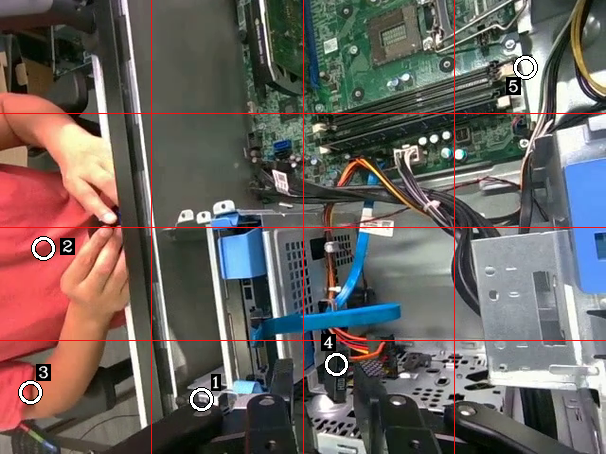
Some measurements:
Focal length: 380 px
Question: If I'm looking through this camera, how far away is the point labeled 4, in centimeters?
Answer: 17.1 cm.

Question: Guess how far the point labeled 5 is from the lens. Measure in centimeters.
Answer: 27.1 cm.

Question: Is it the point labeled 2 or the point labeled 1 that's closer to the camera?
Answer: The point labeled 1.

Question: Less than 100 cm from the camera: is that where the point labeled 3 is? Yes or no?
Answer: Yes.

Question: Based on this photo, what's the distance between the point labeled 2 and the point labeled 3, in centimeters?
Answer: 23.6 cm.

